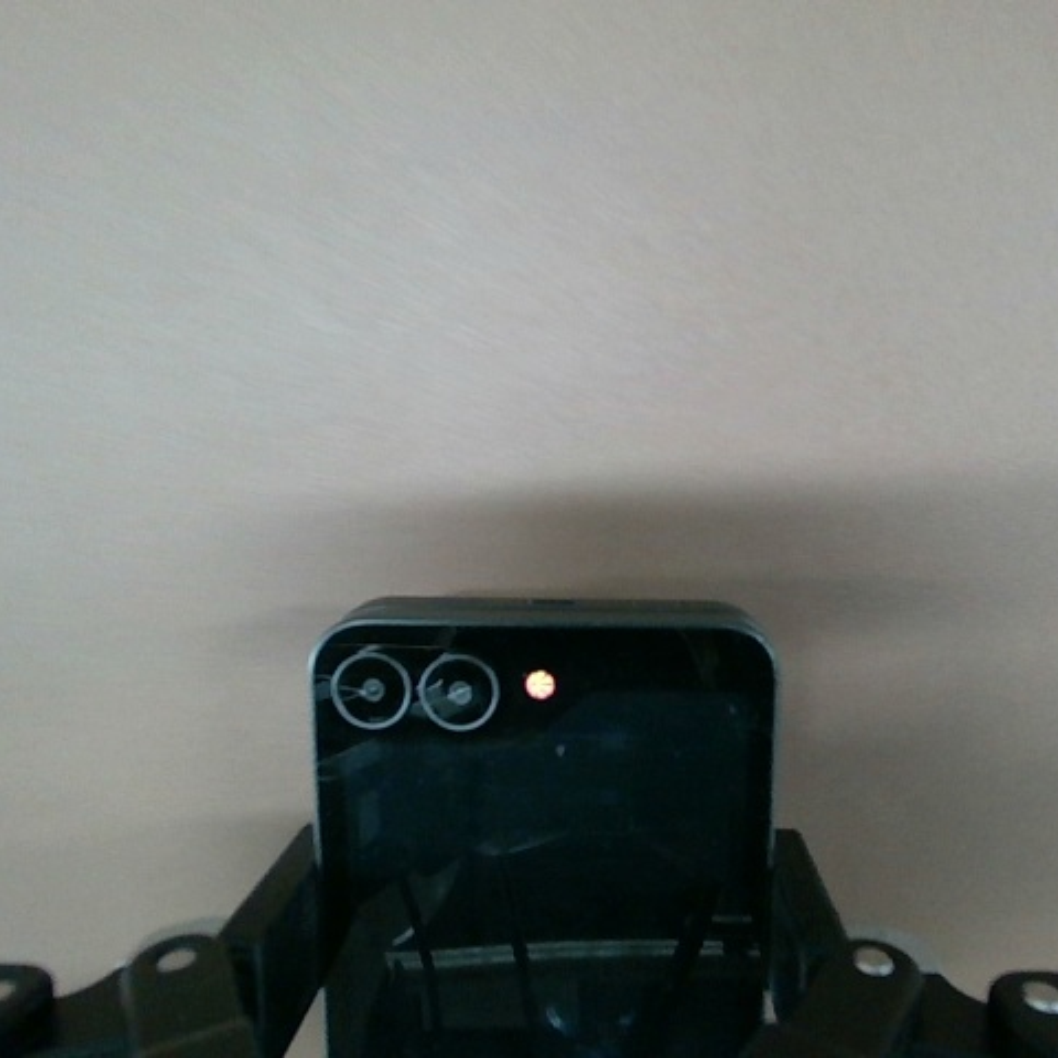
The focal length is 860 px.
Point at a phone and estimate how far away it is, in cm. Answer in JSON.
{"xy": [545, 770], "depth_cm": 13.1}
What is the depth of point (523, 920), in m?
0.132
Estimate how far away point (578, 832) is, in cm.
13.1
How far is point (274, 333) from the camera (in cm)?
16.0
